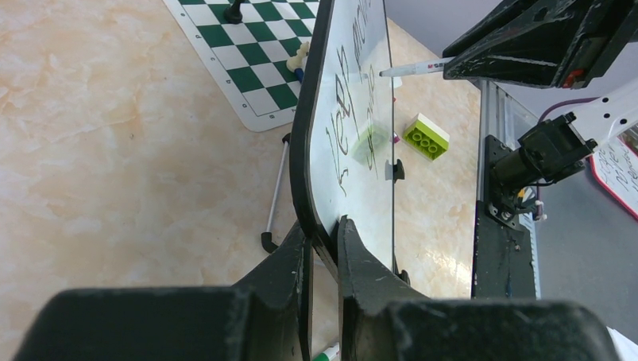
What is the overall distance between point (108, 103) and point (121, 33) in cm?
10.0

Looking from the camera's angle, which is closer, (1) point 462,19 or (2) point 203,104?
(2) point 203,104

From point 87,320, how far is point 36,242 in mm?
295

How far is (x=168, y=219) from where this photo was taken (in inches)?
12.19

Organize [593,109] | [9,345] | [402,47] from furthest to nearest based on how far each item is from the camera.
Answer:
[402,47], [593,109], [9,345]

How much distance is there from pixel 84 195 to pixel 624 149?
137.4 cm

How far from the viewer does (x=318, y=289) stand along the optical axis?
1.138 ft

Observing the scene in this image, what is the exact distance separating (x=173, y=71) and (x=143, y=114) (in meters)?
0.07

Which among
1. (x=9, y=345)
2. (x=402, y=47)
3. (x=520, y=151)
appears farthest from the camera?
(x=402, y=47)

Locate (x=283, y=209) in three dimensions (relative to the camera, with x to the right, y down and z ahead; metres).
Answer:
(-0.039, 0.032, 0.372)

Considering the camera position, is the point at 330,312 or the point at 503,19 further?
the point at 330,312

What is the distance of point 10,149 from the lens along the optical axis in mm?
278

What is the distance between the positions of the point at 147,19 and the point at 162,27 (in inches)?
0.72

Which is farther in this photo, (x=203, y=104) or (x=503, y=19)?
(x=203, y=104)

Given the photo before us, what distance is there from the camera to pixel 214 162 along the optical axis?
1.180 ft

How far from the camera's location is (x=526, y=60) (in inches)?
9.68

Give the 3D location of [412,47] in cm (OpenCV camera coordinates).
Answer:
(19.3, -27.4, 70.4)

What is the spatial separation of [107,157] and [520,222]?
0.60 metres

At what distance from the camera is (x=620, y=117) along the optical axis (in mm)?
446

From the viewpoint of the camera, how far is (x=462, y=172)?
572 mm

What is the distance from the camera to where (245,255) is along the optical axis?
1.075ft

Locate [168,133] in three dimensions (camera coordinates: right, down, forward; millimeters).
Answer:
(-153, -47, 350)

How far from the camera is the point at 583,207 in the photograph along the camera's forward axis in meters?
0.72
